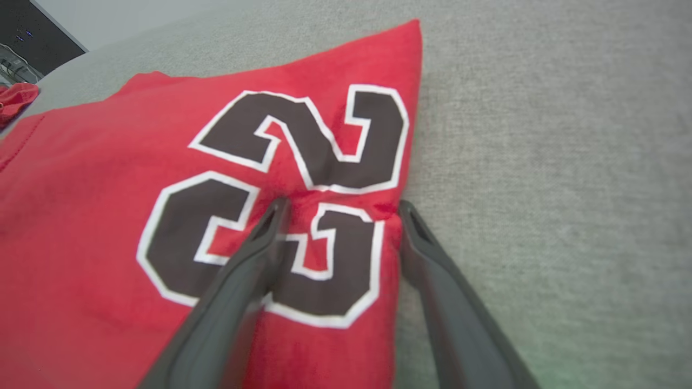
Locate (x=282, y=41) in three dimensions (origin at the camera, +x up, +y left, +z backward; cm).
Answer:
(10.5, 4.3, -18.3)

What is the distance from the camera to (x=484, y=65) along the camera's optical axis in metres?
0.12

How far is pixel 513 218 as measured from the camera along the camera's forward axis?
0.08m

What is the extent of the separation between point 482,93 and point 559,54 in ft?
0.13

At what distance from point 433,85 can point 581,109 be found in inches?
2.27

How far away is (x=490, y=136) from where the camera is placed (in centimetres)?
10.1

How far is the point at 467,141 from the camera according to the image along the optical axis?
102 mm

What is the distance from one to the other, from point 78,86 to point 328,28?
298 millimetres

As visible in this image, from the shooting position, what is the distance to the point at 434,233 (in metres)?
0.09

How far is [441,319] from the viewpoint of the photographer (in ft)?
0.21

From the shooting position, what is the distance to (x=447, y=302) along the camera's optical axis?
0.214 ft

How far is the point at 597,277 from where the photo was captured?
7.1 centimetres

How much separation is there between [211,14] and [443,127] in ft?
0.97

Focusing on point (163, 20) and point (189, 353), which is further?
point (163, 20)

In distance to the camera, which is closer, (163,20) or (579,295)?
(579,295)

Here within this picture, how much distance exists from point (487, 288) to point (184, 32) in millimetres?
337

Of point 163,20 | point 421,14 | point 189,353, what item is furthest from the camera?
point 163,20

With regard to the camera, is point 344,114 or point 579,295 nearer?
point 579,295

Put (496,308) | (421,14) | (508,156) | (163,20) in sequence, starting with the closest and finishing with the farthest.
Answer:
(496,308) < (508,156) < (421,14) < (163,20)

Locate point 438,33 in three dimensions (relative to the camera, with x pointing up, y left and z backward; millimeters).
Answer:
(86, -51, -142)

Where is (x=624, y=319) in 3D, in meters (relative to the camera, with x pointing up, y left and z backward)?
(-0.034, -0.074, -0.065)

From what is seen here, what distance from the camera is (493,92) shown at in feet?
0.36

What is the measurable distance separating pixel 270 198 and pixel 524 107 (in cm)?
10.6
